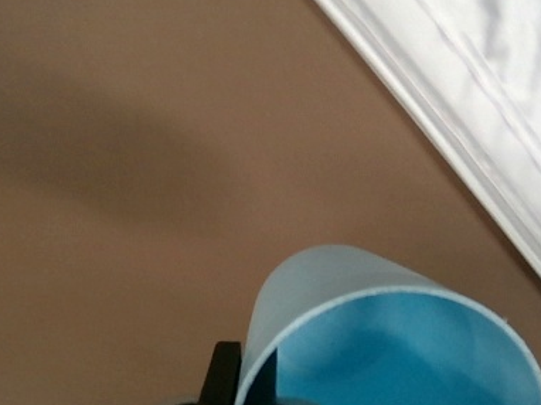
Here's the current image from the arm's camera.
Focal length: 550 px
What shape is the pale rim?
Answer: The rim is round and curved.
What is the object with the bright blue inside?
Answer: a cup
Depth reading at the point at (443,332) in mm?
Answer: 190
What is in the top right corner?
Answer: It is a white, wrinkled, glossy-looking item with a straight edge.
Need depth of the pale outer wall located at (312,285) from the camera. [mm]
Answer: 152
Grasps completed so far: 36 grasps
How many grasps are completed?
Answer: 36 grasps have been completed.
